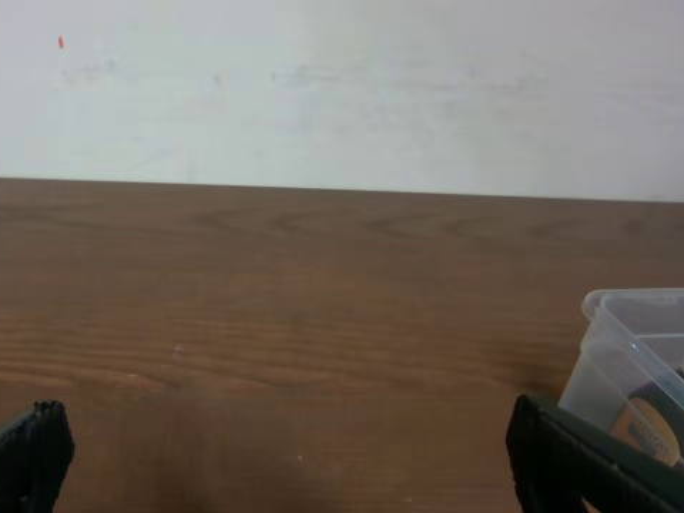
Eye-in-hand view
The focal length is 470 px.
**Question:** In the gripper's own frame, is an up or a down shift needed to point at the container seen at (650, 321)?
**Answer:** down

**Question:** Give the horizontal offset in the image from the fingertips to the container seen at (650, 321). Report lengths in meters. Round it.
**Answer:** 0.23 m right

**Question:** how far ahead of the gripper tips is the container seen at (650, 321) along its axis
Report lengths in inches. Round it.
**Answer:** 6 in

